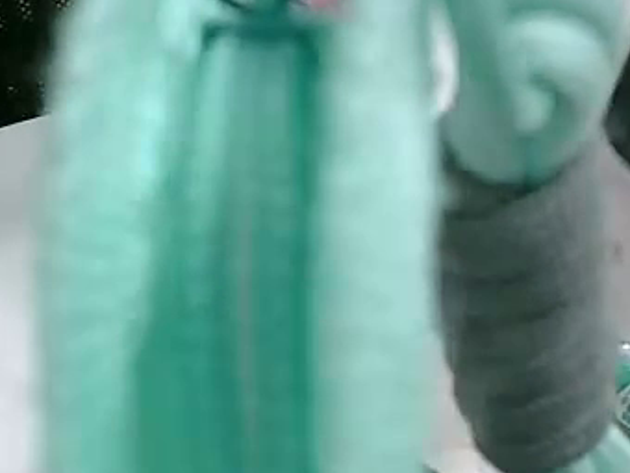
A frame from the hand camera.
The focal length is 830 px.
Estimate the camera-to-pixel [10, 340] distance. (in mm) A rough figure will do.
386 mm
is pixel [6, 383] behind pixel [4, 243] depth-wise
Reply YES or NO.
NO
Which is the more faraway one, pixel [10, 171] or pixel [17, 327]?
Pixel [10, 171]
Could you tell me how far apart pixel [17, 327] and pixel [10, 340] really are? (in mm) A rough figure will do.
9 mm
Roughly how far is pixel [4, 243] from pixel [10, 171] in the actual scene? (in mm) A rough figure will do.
66 mm
